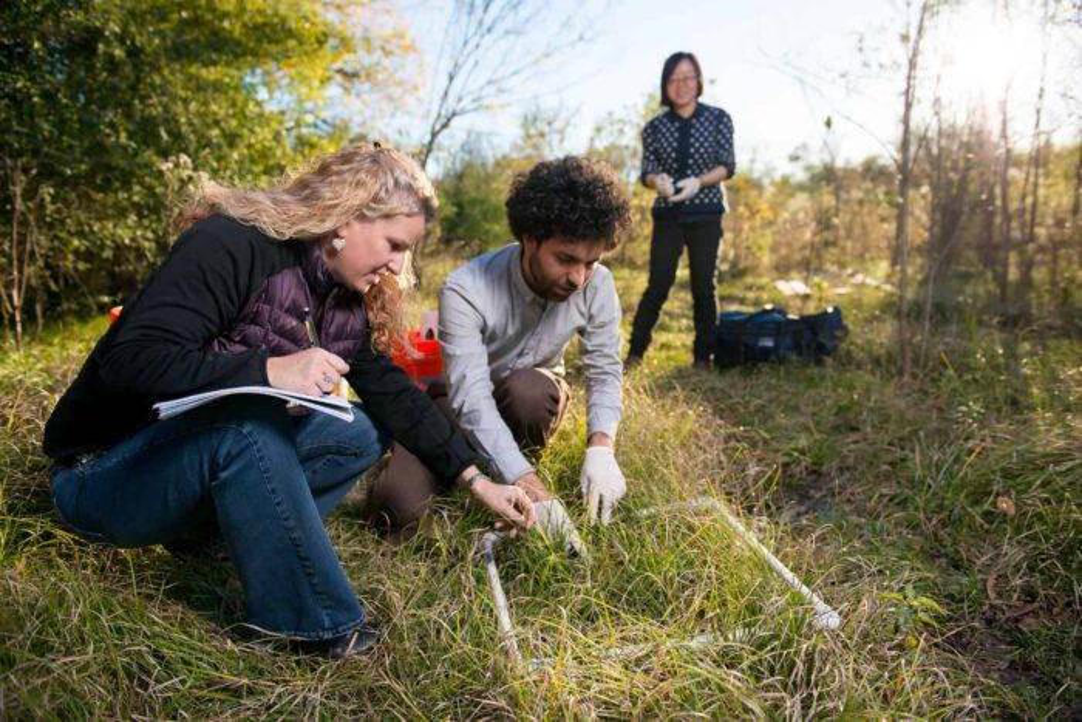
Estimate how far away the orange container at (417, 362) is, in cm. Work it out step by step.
Endpoints: (406, 339), (443, 376)
Actual span ≈ 20.3 cm
Apparent span = √((443 - 406)² + (376 - 339)²) = 52 px
Focal length ≈ 750 px
Distance = focal length · actual span / apparent span = 750 · 20.3 / 52 = 292.8 cm
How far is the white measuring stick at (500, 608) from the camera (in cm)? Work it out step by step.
Endpoints: (492, 530), (514, 665)
Actual span ≈ 30.6 cm
Apparent span = √((514 - 492)² + (665 - 530)²) = 137 px
Distance = focal length · actual span / apparent span = 750 · 30.6 / 137 = 167.5 cm
